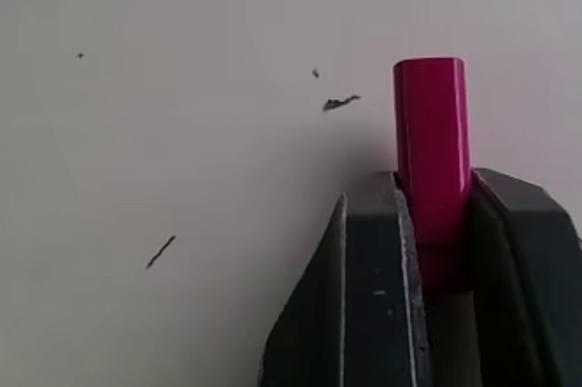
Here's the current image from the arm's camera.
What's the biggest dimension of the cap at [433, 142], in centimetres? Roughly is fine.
3 cm.
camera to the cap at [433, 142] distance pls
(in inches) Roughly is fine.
4 in.
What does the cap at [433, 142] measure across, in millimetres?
10 mm.
